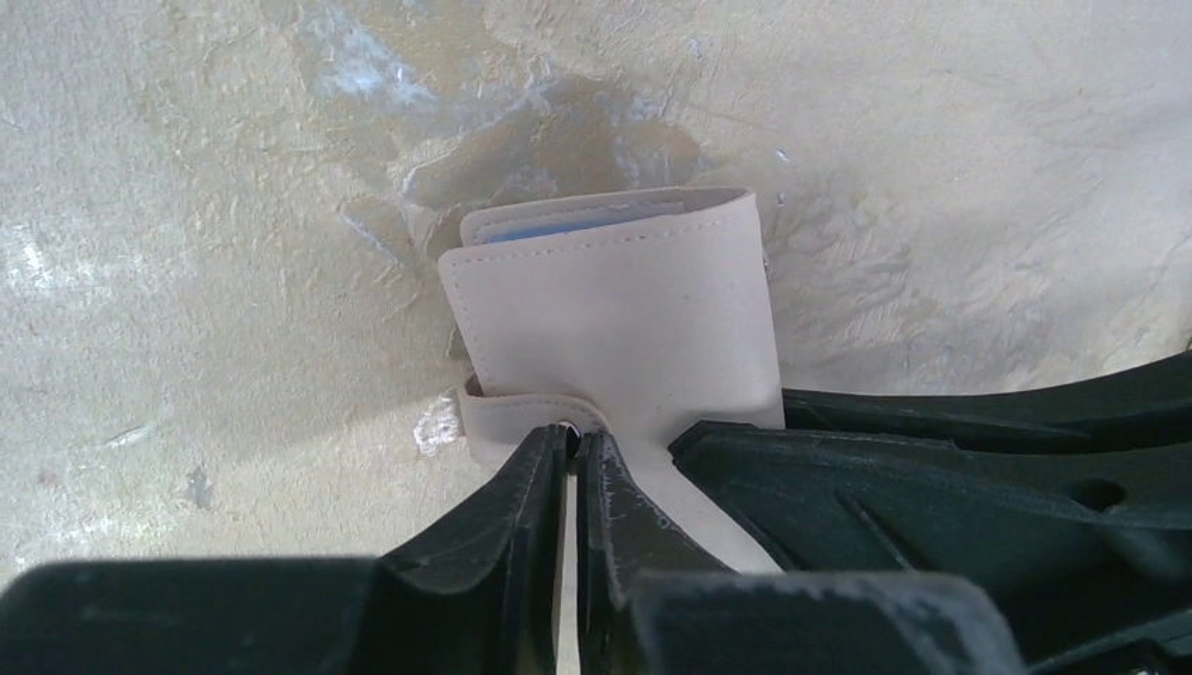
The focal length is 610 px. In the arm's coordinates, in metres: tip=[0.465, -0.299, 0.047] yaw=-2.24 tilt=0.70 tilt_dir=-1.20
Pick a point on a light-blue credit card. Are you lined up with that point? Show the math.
Light-blue credit card: pixel (562, 228)
Going straight down, the gripper lands at: (572, 439)
Error right in the picture ~ 0.000 m
Error up in the picture ~ 0.051 m
Picture right, in the arm's axes = (cos(yaw), sin(yaw)) = (cos(-2.24), sin(-2.24)) = (-0.620, -0.784)
Picture up, in the arm's axes = (-sin(yaw), cos(yaw)) = (0.784, -0.620)
Move = error right * picture right + error up * picture up = 0.000 * (-0.620, -0.784) + 0.051 * (0.784, -0.620) = (0.040, -0.032) m
Goal = tip + move = (0.465, -0.299) + (0.040, -0.032) = (0.505, -0.331) m
Distance to move = sqrt(0.040**2 + (-0.032)**2) = 0.051 m
Lined up (within 0.02 m)? 0.051 >= 0.02, so no
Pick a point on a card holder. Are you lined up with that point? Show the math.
Card holder: pixel (619, 310)
Going straight down, the gripper lands at: (572, 439)
Error right in the picture ~ 0.010 m
Error up in the picture ~ 0.033 m
Picture right, in the arm's axes = (cos(yaw), sin(yaw)) = (cos(-2.24), sin(-2.24)) = (-0.620, -0.784)
Picture up, in the arm's axes = (-sin(yaw), cos(yaw)) = (0.784, -0.620)
Move = error right * picture right + error up * picture up = 0.010 * (-0.620, -0.784) + 0.033 * (0.784, -0.620) = (0.020, -0.028) m
Goal = tip + move = (0.465, -0.299) + (0.020, -0.028) = (0.485, -0.327) m
Distance to move = sqrt(0.020**2 + (-0.028)**2) = 0.034 m
Lined up (within 0.02 m)? 0.034 >= 0.02, so no
